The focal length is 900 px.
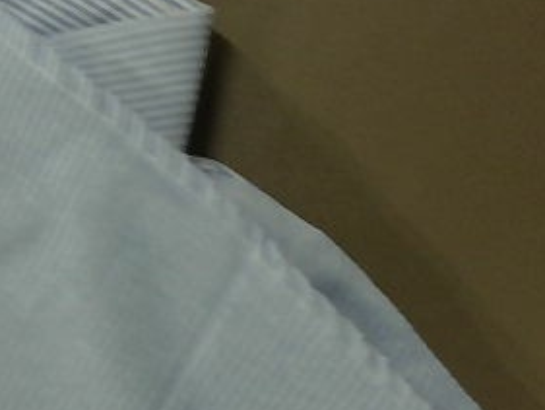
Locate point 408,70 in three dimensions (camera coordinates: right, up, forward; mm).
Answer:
(32, 32, 216)

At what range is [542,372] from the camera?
217 mm

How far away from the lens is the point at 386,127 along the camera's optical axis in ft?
0.711

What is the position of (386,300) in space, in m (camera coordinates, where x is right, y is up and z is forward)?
(0.026, -0.022, 0.210)

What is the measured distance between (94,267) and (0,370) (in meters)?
0.035

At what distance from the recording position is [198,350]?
0.700ft

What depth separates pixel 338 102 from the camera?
0.713 ft

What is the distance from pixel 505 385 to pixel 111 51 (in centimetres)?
12.3

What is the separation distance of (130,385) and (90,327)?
1.7cm

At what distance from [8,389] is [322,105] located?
4.07 inches

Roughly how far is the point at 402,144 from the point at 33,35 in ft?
0.305

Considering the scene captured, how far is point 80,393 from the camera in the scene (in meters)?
0.217

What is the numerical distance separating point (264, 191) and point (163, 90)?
3.5cm

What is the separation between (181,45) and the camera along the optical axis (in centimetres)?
21.5

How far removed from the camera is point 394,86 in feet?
0.709

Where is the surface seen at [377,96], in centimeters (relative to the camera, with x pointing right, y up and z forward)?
(2.5, 2.6, 21.7)

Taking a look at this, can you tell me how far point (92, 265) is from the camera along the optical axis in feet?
0.697

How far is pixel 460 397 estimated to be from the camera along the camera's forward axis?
211 millimetres
